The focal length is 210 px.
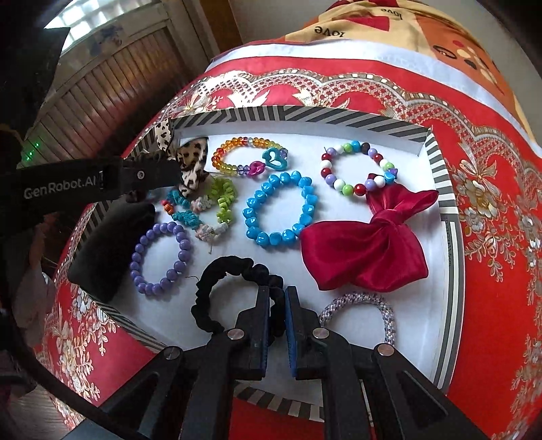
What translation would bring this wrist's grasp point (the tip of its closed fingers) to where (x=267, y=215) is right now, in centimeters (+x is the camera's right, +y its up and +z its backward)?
(-0.6, 5.5, -3.2)

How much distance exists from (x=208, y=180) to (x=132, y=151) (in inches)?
4.96

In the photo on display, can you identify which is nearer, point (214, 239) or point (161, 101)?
point (214, 239)

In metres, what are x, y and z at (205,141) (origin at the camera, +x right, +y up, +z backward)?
(-0.055, 0.081, -0.150)

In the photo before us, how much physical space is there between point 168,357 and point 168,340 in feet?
0.293

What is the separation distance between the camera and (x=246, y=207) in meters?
0.169

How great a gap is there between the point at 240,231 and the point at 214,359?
0.358ft

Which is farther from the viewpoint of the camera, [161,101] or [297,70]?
[161,101]

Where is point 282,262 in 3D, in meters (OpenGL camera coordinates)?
(0.007, -0.015, -0.143)

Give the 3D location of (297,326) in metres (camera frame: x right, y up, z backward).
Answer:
(0.011, -0.037, -0.084)

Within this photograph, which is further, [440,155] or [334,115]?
[334,115]

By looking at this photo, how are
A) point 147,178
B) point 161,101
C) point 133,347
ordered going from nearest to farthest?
point 147,178
point 133,347
point 161,101

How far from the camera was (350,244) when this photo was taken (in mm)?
119

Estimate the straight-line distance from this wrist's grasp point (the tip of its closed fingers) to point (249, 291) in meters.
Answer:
0.019

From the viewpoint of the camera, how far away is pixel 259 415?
0.328 ft

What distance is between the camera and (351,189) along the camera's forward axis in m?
0.146

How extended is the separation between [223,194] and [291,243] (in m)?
0.075

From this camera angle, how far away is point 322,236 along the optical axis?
12.8 cm

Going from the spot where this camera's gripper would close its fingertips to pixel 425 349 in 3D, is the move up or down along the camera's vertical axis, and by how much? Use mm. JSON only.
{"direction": "down", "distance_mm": 33}

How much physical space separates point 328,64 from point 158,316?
0.360 m

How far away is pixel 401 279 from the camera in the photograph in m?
0.092

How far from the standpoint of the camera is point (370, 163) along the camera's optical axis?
0.542 ft

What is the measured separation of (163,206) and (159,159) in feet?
0.173

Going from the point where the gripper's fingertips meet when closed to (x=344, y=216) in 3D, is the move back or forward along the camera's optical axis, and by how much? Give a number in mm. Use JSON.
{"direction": "forward", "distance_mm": 20}

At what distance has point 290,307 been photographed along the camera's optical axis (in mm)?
98

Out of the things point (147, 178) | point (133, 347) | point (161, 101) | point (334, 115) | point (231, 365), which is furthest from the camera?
point (161, 101)

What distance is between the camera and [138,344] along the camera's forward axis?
13.6cm
